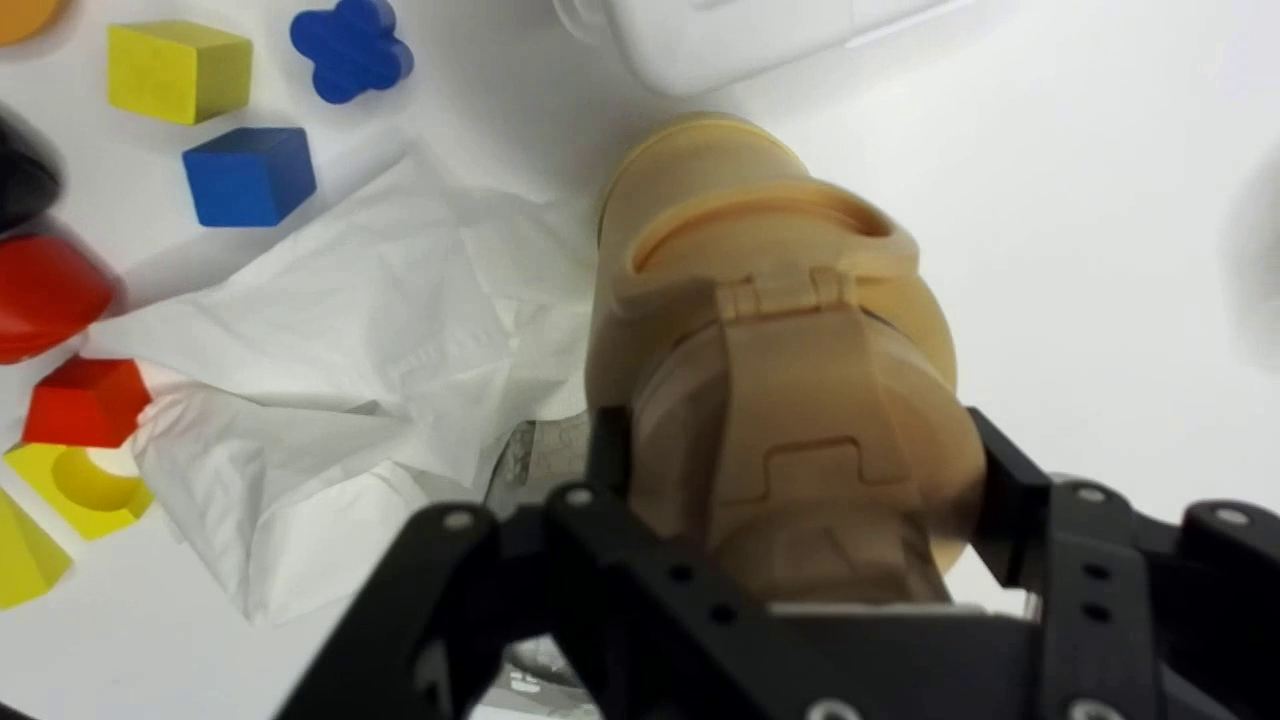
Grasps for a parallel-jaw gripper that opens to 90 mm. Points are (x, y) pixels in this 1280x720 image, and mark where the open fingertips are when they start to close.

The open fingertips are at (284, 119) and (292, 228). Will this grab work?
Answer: Yes

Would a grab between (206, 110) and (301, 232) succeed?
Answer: No

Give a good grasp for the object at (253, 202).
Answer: [[182, 222], [332, 127]]

